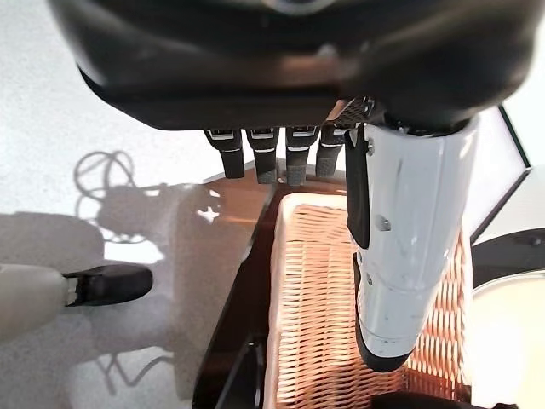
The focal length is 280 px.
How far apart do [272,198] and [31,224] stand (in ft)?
1.50

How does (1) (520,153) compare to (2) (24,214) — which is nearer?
(2) (24,214)

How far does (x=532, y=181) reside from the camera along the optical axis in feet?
3.29

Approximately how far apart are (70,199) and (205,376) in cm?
39.3

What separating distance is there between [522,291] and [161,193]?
2.027ft

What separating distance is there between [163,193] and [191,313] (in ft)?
0.82

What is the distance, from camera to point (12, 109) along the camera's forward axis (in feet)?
1.59

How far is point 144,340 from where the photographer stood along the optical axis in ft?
1.68

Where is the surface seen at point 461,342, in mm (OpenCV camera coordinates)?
(195, 153, 298)

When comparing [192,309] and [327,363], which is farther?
[192,309]

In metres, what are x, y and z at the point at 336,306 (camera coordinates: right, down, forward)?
(0.060, 0.113, 0.296)

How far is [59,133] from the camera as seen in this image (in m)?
0.51

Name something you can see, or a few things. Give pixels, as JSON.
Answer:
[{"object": "long white cover", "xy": [405, 256]}]

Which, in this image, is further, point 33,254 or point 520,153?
point 520,153

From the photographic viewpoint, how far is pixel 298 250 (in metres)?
0.28

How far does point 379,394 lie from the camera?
30.4 cm

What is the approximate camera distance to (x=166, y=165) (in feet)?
1.93

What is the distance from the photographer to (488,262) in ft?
1.41
